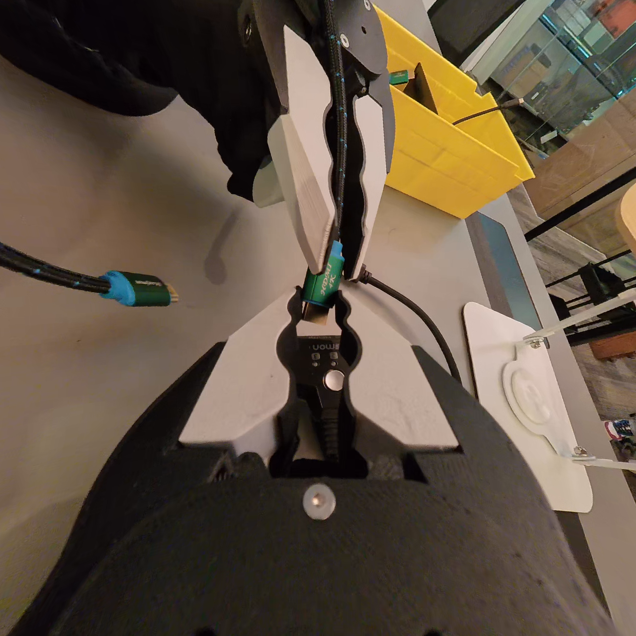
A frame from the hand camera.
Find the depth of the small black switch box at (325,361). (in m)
About 0.193 metres.
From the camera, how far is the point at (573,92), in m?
About 3.579 metres.
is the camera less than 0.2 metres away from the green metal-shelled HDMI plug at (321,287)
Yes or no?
Yes.
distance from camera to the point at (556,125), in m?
About 3.728 metres.
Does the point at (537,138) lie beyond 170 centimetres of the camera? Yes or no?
Yes.
